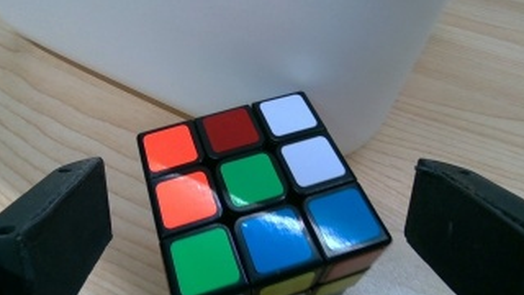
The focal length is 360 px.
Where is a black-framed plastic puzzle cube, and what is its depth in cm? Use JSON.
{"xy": [274, 235], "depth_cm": 9.0}
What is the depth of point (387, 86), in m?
0.120
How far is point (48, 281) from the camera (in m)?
0.069
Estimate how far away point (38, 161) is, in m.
0.178
